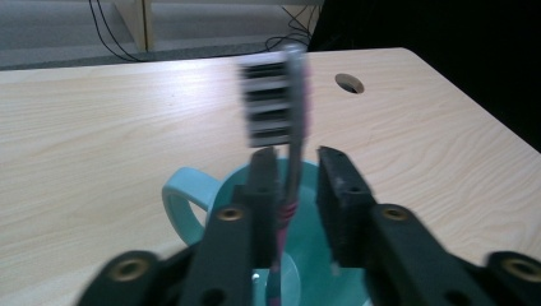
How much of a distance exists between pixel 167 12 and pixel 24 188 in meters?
1.645

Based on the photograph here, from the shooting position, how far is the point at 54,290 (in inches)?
6.82

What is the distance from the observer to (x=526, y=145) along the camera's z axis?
0.454 m

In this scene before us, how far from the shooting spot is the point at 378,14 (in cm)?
125.1

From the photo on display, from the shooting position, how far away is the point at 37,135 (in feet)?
0.774

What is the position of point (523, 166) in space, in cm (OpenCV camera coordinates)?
(37.9, 2.0, 41.2)

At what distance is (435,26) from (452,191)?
0.945 meters

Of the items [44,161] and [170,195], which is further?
[44,161]

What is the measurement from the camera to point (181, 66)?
0.347m

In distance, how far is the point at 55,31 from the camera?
1242 millimetres

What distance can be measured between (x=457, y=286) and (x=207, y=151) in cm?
24.6

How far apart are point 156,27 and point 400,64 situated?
4.484 feet

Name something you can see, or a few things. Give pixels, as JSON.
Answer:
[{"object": "cup", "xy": [185, 198]}, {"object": "toothbrush", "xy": [295, 134]}]

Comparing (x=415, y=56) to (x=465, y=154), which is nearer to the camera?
(x=465, y=154)

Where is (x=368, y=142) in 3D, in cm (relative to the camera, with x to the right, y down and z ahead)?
(12.3, -1.4, 34.9)

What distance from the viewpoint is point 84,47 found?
1.242 metres

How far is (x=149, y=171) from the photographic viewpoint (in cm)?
24.4

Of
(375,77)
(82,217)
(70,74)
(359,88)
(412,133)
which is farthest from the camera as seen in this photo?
(375,77)
